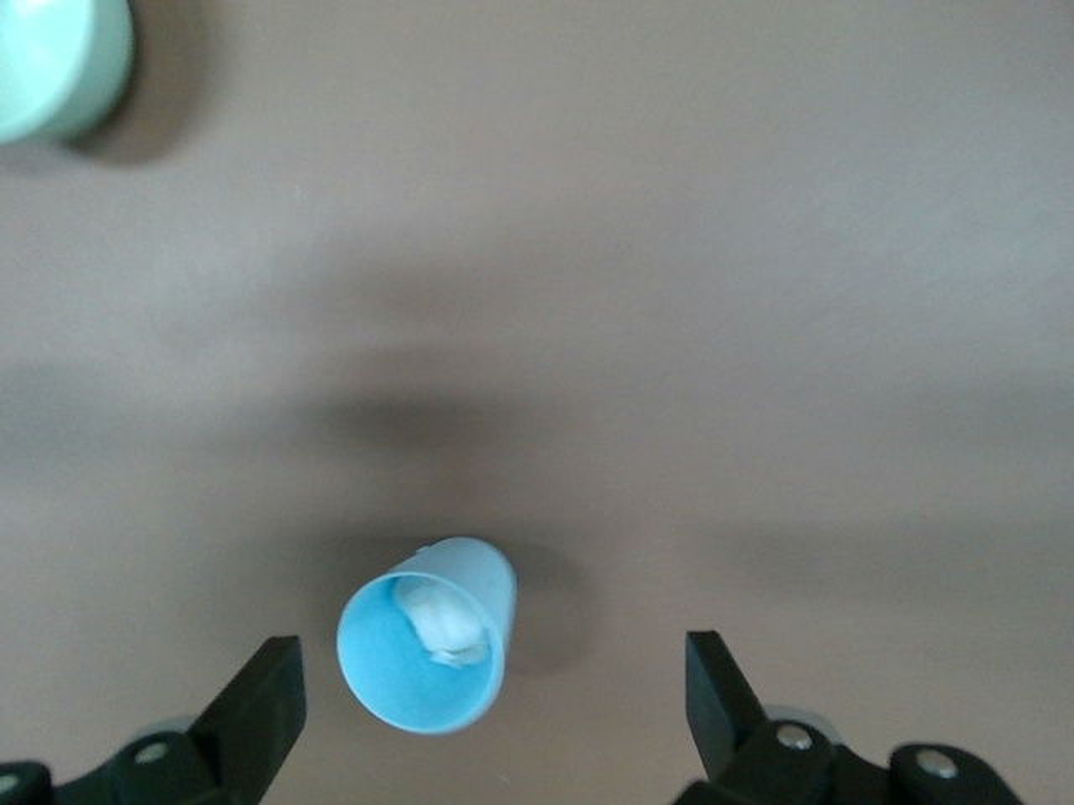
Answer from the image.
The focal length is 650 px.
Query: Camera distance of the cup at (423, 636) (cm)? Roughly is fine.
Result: 31 cm
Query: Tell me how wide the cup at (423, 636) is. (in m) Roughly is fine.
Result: 0.07 m
